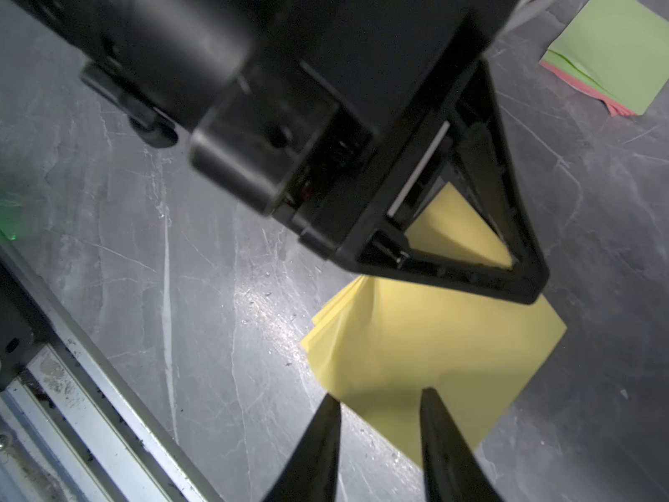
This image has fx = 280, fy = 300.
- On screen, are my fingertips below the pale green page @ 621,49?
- yes
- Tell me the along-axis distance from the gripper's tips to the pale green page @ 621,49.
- 174 millimeters
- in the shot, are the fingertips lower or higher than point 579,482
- higher
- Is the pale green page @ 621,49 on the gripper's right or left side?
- right
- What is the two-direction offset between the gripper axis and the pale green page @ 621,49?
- right 173 millimeters, then up 114 millimeters
